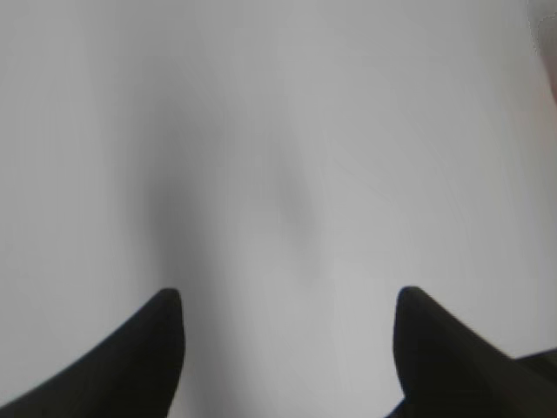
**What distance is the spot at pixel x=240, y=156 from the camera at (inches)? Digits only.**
14.7

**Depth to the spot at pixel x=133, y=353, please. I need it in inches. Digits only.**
3.4

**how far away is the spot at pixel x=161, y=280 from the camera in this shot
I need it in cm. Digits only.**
37.8

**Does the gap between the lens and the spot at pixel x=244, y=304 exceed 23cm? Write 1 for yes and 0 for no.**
1

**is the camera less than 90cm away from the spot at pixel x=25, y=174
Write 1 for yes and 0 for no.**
1

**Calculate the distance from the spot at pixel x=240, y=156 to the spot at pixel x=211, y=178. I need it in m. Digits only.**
0.032

